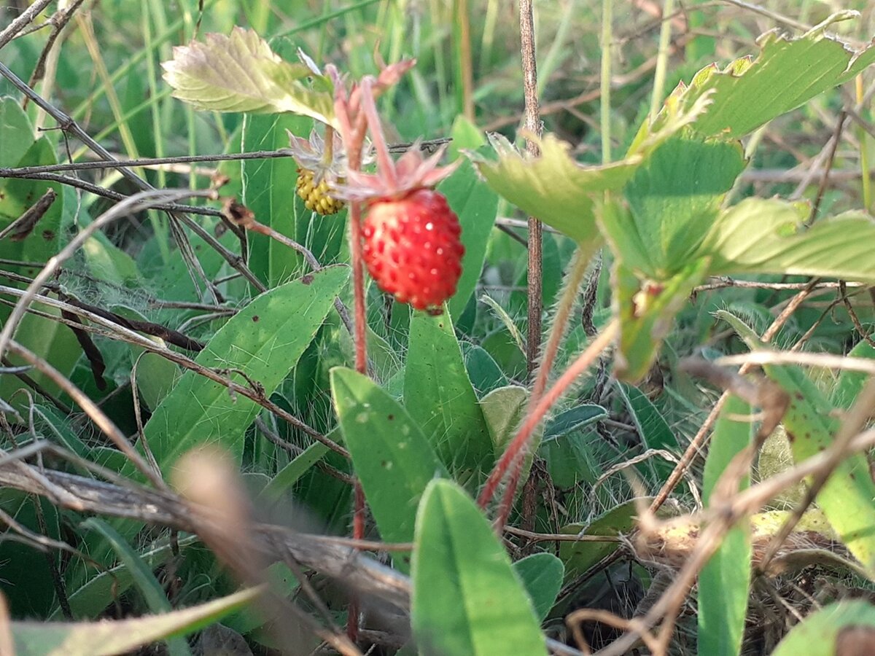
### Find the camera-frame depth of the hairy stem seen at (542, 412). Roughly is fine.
The depth is 15cm.

